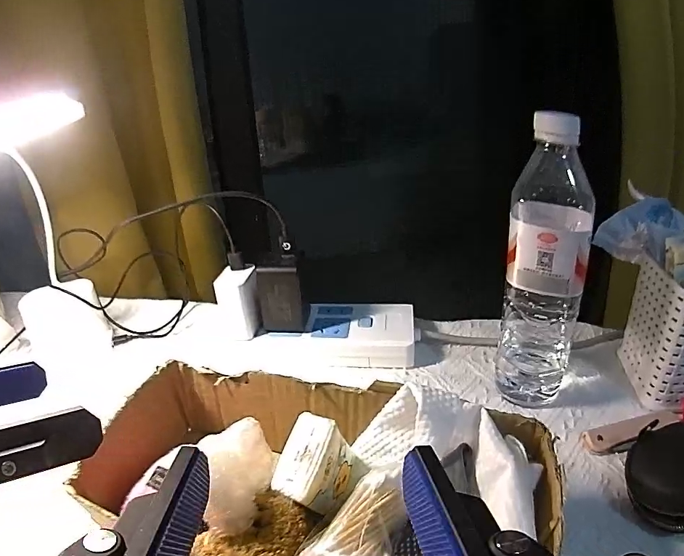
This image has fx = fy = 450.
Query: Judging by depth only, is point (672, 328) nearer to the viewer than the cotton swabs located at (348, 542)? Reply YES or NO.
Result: NO.
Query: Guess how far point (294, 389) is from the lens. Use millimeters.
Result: 277
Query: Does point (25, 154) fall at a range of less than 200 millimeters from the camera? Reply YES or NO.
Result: NO.
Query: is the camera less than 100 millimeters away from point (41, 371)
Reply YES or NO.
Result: NO.
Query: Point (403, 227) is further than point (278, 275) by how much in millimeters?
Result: 472
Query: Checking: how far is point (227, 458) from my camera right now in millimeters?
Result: 227
